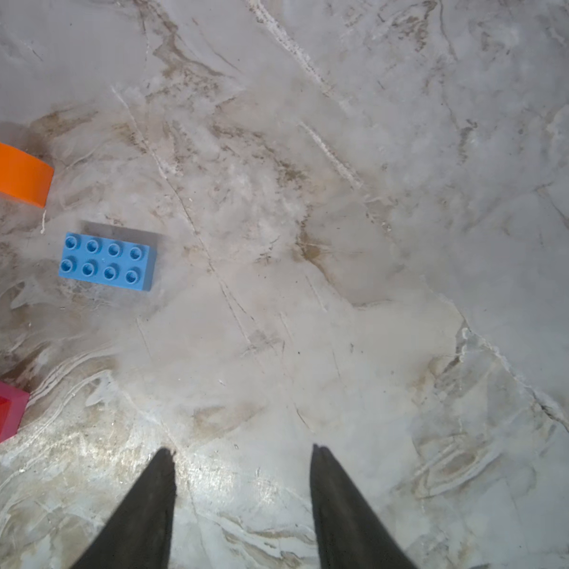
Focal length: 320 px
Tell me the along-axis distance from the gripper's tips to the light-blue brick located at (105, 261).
Close to 154 millimeters.
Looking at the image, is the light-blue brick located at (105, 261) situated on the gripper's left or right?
For the light-blue brick located at (105, 261), it's left.
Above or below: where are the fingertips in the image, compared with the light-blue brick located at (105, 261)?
The fingertips appear below the light-blue brick located at (105, 261) in the image.
